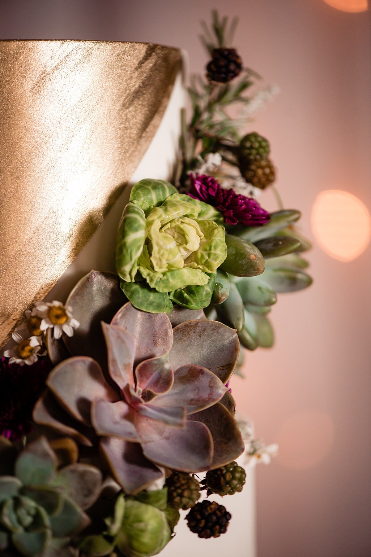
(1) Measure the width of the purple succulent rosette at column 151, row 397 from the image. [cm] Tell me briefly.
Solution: Probably around 7.6 cm.
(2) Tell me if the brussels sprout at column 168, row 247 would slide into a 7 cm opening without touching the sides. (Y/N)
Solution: Y
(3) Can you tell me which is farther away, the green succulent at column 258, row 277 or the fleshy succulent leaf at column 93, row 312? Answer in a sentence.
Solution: I think the green succulent.
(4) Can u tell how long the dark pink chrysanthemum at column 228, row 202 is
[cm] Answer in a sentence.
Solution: It's about 4.1 cm long.
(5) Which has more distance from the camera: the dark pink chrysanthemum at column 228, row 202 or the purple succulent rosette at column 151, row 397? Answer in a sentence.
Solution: The dark pink chrysanthemum lies farther out.
